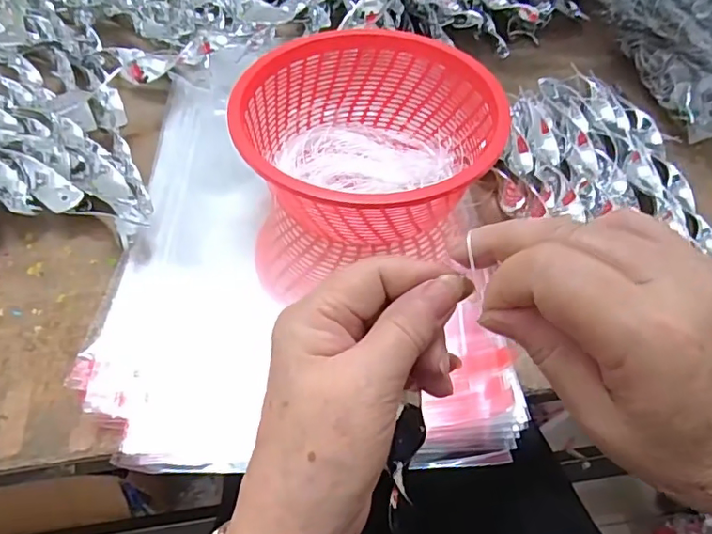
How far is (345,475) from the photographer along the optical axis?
19.0 centimetres

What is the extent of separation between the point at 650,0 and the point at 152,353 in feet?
1.63

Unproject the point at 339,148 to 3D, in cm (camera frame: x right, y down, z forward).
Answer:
(-1.3, -9.6, 44.5)

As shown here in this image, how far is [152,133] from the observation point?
487 millimetres

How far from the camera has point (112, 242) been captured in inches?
16.11

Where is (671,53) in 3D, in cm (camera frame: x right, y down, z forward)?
(28.3, -19.2, 49.7)

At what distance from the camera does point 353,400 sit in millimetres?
197

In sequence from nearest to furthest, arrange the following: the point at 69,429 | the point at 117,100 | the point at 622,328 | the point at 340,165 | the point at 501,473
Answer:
the point at 622,328 → the point at 69,429 → the point at 501,473 → the point at 340,165 → the point at 117,100

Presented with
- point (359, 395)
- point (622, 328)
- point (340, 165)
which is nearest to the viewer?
point (622, 328)

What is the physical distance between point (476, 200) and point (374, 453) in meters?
0.29

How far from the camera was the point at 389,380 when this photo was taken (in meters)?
0.20

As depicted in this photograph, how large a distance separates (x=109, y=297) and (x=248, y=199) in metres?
0.13

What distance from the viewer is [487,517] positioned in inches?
14.75

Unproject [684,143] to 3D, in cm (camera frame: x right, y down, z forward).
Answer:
(28.1, -10.6, 47.3)

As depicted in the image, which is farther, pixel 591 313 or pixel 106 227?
pixel 106 227

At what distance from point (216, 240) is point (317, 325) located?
8.45 inches

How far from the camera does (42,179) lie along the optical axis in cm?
42.6

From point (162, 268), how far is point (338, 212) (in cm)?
13.2

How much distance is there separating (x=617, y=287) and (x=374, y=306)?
9.1cm

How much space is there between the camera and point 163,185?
0.42 meters

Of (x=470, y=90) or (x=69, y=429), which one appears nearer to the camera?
(x=69, y=429)

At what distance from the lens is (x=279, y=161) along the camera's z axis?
0.42 m

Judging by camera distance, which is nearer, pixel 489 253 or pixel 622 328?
pixel 622 328
